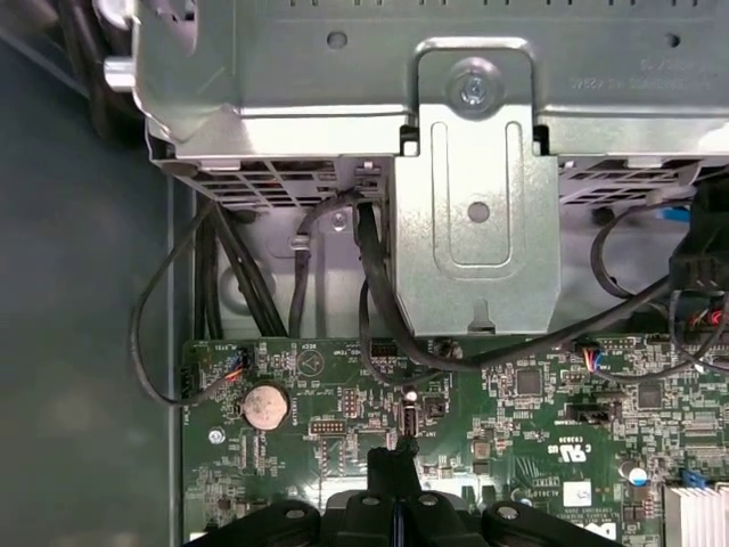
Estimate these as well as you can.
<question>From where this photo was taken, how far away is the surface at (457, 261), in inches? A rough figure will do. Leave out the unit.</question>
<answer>5</answer>
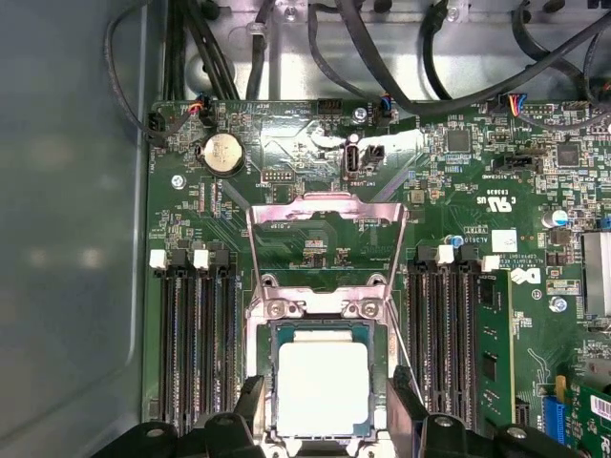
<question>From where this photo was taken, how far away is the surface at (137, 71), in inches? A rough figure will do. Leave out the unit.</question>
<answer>7</answer>
